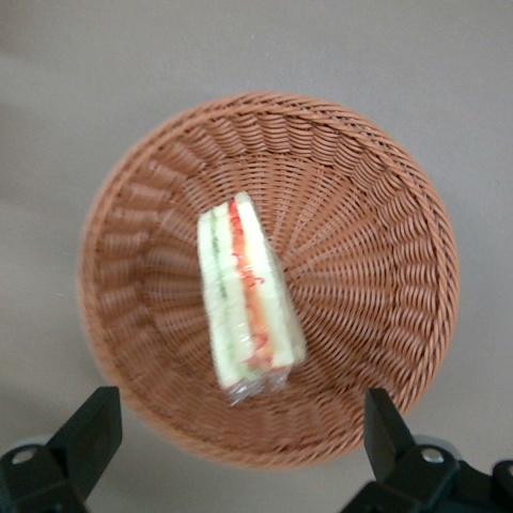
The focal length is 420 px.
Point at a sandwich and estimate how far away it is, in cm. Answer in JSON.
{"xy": [247, 294], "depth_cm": 26.7}
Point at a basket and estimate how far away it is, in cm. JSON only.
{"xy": [381, 214], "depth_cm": 34.8}
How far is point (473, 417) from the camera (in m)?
0.380
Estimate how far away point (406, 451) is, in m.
0.111
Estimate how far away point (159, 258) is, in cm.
35.8
